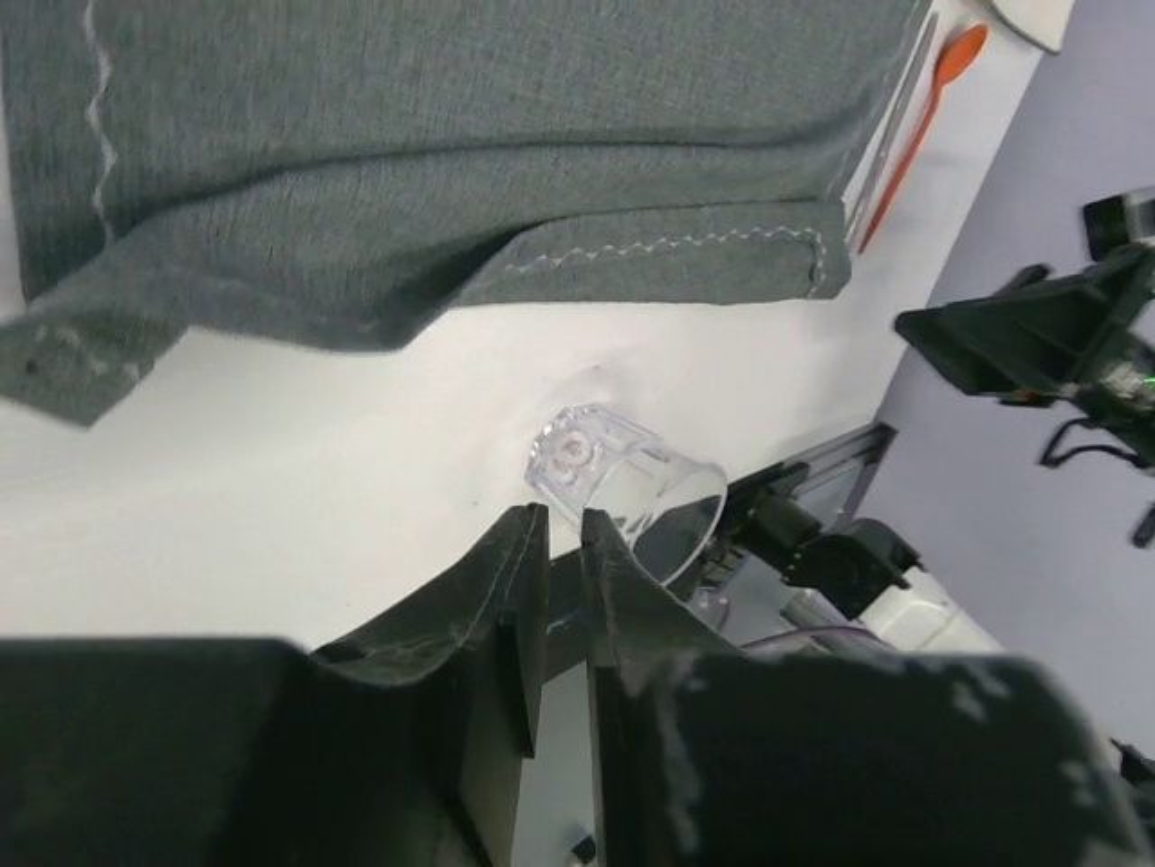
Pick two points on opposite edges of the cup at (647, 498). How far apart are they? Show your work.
Real size ~ 12.2 cm
Endpoints: (542, 433), (709, 536)
Size in the image = sqrt((709 - 542)**2 + (536 - 433)**2) = 196 px
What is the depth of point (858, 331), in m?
0.671
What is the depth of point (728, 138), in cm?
38.9
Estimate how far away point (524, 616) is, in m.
0.091
